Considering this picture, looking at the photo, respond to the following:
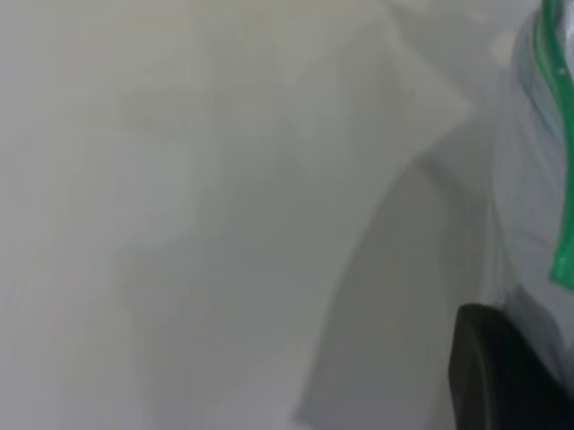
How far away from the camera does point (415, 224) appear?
28.8cm

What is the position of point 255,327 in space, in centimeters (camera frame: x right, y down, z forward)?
(-1.8, 5.1, 26.4)

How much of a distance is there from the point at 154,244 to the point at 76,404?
81 millimetres

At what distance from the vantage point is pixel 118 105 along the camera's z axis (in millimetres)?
310

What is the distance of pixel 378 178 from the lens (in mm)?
298

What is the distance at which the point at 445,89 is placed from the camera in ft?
1.059

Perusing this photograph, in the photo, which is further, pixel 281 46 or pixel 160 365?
pixel 281 46

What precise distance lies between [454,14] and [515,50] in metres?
0.044

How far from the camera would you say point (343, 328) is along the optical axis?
0.265 meters

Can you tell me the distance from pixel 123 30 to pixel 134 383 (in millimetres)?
205

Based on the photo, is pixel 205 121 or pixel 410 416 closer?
pixel 410 416

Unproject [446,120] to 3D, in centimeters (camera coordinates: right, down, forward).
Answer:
(8.7, -5.8, 31.4)

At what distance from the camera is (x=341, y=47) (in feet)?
1.089

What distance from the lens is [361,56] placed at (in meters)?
0.330

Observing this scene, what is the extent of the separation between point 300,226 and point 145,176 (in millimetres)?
86

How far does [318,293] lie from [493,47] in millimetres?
190

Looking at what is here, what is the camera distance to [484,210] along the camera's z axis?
0.959ft

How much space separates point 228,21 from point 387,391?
9.16 inches

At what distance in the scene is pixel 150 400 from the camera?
0.818 ft

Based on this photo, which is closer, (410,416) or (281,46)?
(410,416)

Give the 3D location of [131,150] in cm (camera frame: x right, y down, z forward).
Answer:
(-8.8, -3.8, 29.9)
